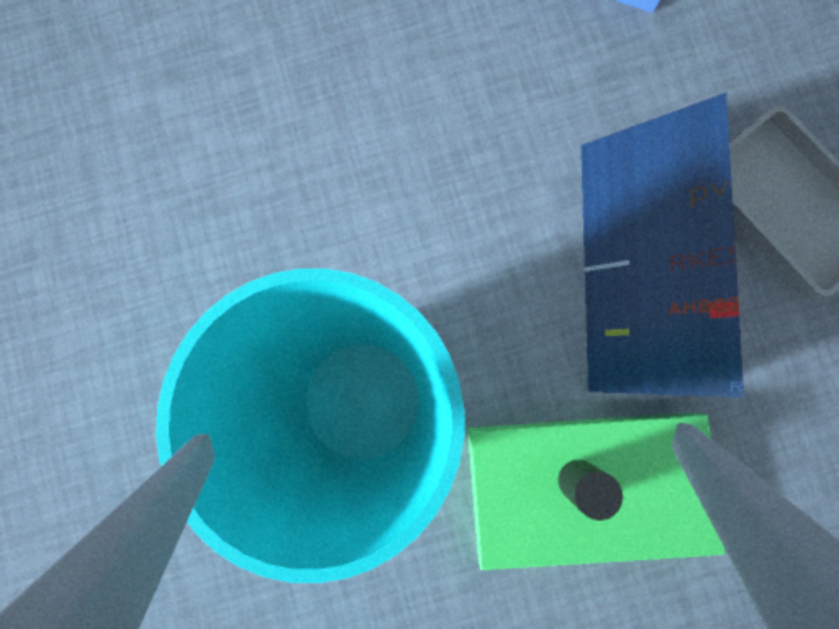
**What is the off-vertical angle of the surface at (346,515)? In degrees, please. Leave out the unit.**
7

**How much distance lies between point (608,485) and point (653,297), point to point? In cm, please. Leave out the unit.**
6.9

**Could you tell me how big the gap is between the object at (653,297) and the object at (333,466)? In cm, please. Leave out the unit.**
6.3

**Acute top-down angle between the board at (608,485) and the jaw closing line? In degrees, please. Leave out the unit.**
3

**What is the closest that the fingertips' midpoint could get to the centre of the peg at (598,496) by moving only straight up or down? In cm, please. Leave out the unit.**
5.7

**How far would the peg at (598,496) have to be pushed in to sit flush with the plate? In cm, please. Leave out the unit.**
2.5

